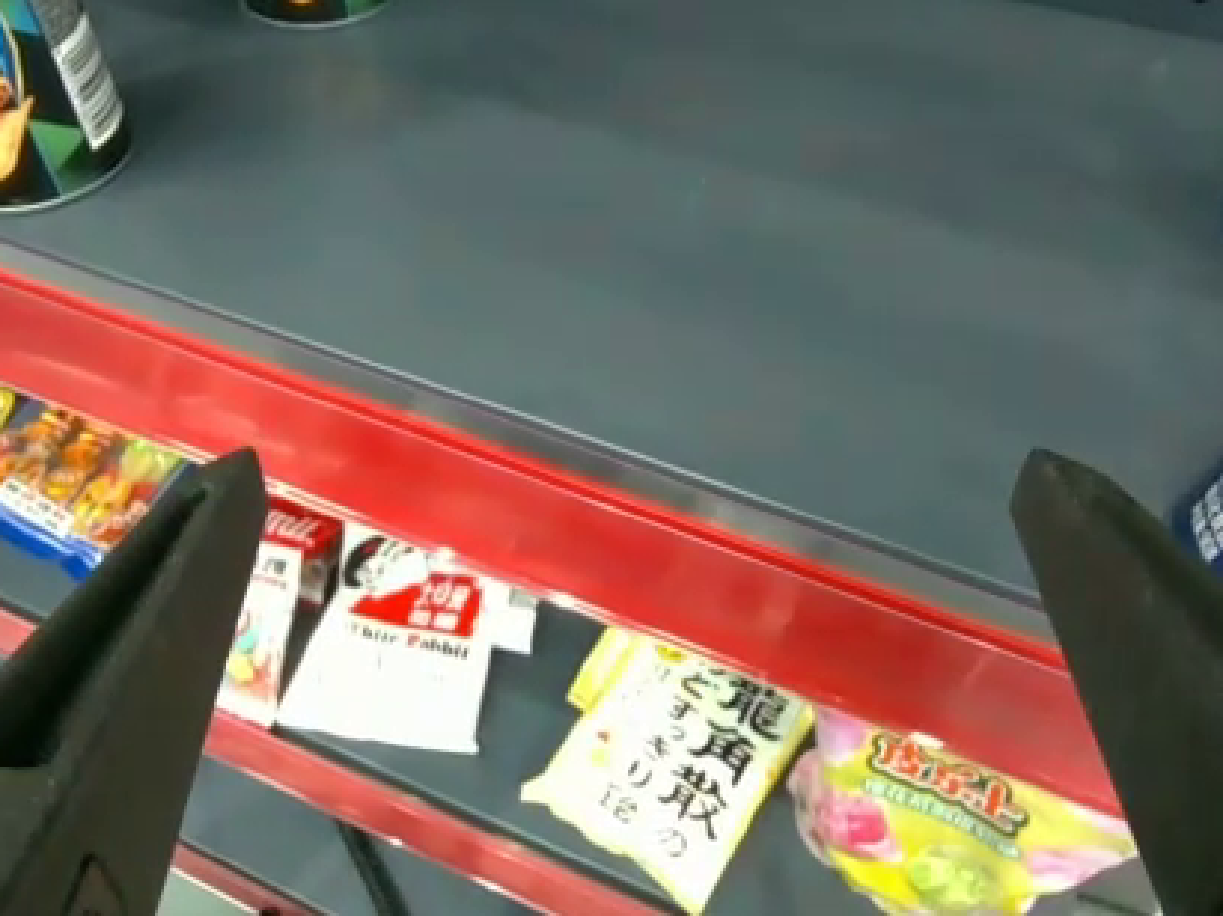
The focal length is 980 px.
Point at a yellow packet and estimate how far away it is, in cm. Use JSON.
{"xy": [659, 780], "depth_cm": 61.2}
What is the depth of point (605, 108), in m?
0.360
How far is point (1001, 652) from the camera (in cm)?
23.6
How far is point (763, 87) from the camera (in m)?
0.369
